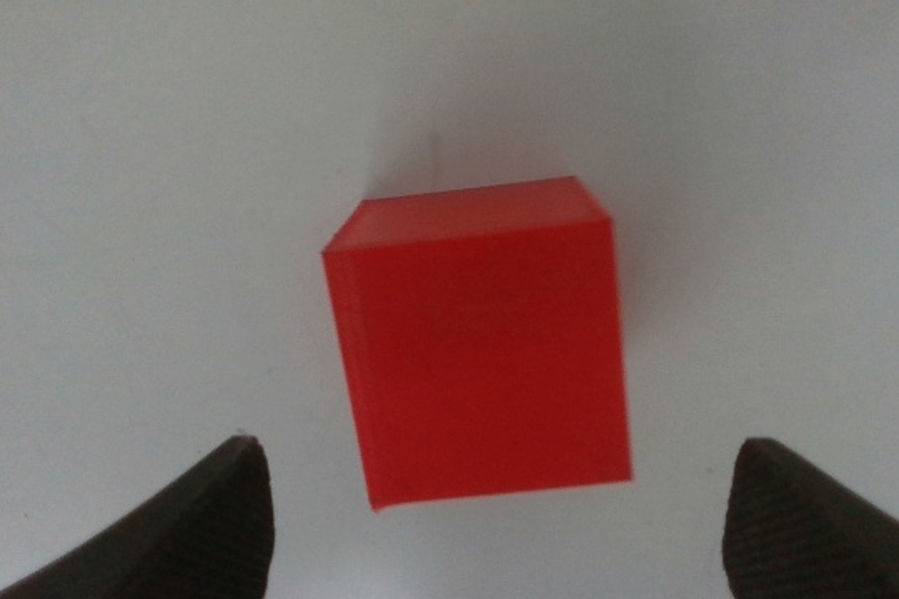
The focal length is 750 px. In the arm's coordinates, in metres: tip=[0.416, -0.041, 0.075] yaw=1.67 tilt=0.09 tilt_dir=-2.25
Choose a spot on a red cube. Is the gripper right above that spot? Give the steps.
Red cube: at (481, 358)
Going straight down, the gripper lands at: (500, 430)
Offset right in the image ≈ -0.004 m
Offset up in the image ≈ 0.014 m
Image right, in the arm's axes = (cos(yaw), sin(yaw)) = (cos(1.67), sin(1.67)) = (-0.099, 0.995)
Image up, in the arm's axes = (-sin(yaw), cos(yaw)) = (-0.995, -0.099)
Move = offset right × image right + offset up × image up = -0.004 × (-0.099, 0.995) + 0.014 × (-0.995, -0.099) = (-0.014, -0.005) m
New position = tip + move = (0.416, -0.041) + (-0.014, -0.005) = (0.402, -0.046) m
Distance to move = √((-0.014)² + (-0.005)²) = 0.015 m
Lined up (within 0.02 m)? 0.015 < 0.02, so yes
